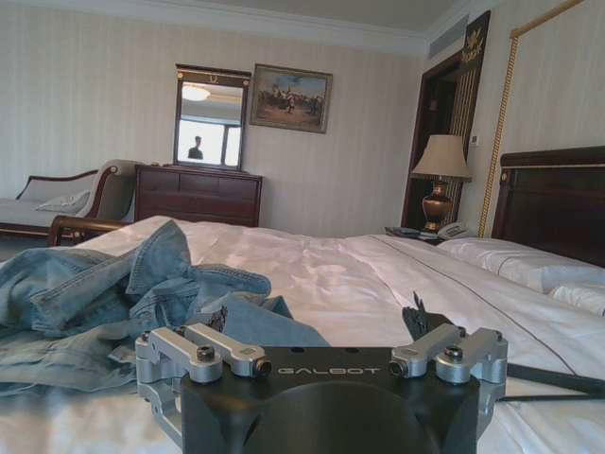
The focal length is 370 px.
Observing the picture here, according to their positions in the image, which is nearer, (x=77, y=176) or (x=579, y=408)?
(x=579, y=408)

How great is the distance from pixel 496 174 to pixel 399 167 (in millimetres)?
1661

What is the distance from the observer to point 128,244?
1331 millimetres

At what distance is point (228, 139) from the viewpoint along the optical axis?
3.840 m

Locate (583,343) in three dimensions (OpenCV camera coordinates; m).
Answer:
(0.562, 0.226, 0.719)

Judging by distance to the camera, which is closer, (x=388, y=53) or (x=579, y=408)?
(x=579, y=408)

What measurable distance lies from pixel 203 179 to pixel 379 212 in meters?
1.932

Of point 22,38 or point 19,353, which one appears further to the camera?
point 22,38

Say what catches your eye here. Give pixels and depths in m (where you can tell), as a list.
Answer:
- jacket (105,294): 0.651 m
- hanger (553,378)

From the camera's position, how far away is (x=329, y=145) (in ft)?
13.023

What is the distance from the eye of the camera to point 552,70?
6.699ft

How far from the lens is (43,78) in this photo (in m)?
3.615

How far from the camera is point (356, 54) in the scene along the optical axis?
12.645 feet

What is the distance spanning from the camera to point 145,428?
0.470m

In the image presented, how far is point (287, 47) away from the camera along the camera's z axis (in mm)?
3781

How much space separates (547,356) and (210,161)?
11.767 feet

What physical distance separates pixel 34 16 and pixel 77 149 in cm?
128.3

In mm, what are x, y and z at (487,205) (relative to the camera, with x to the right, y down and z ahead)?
(1303, -159, 2530)
